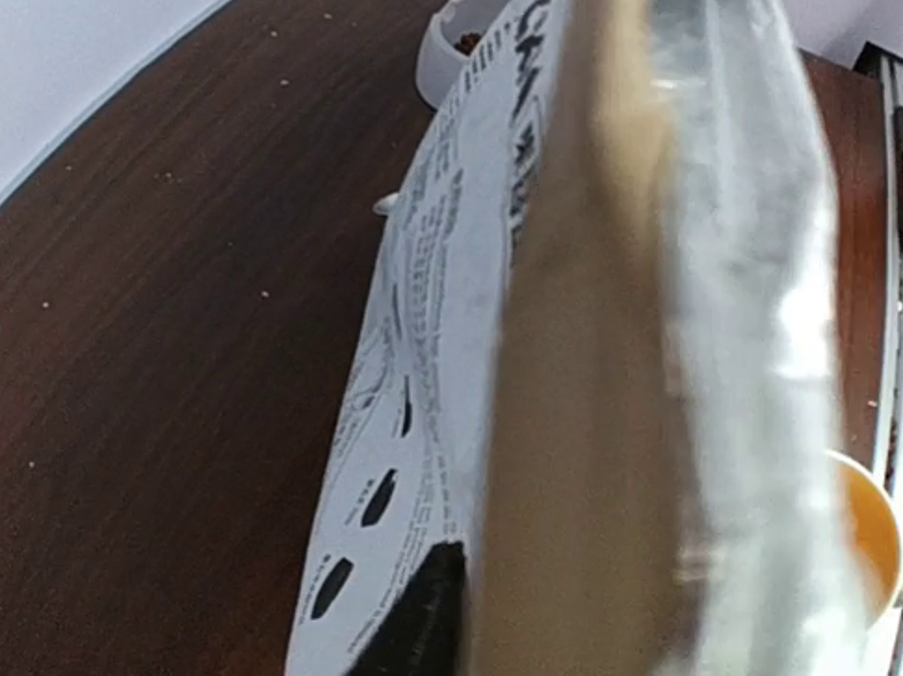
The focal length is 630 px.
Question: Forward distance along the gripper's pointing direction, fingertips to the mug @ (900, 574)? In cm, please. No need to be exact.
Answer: 7 centimeters

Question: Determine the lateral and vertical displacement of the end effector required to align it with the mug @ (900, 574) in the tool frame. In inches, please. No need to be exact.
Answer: 6 inches to the right / 5 inches down

